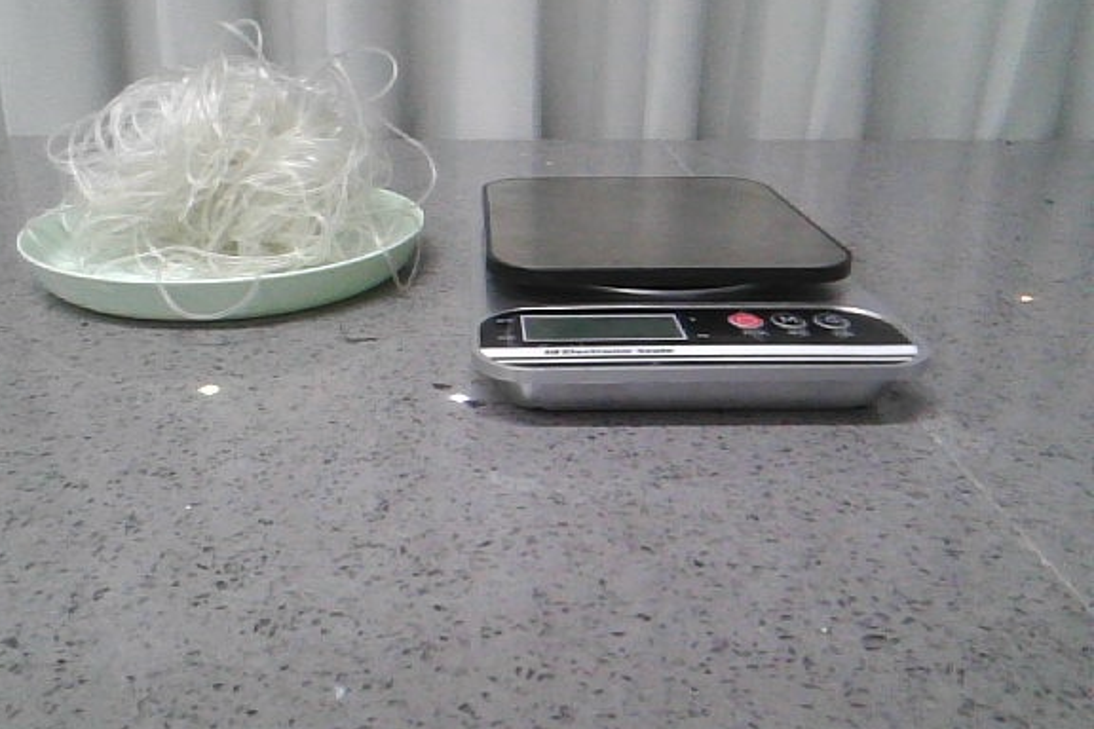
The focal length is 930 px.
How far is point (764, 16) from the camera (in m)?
0.80
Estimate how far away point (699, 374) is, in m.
0.28
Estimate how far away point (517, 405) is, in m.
0.30
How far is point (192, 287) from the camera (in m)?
0.36
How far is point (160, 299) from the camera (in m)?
0.36
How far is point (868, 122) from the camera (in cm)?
81.3
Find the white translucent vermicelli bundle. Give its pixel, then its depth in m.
(187, 177), 0.411 m
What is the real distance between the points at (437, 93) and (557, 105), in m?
0.11
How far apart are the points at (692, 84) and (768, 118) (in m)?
0.08
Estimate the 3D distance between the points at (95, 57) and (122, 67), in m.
0.04
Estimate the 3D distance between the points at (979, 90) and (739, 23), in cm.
20.1
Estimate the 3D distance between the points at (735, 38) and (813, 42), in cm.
7.1
